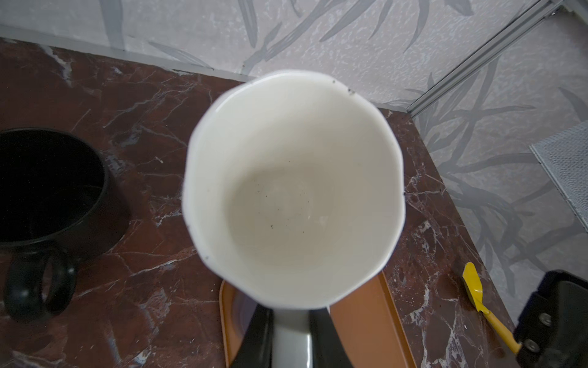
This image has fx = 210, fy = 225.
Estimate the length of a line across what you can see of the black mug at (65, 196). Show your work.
Real size ≈ 13.5 cm
Edge pixels: (65, 132), (65, 308)
Size in the image = 308 − 132 = 176 px
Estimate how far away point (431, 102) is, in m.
0.682
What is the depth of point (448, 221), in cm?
54.7
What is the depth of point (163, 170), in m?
0.272
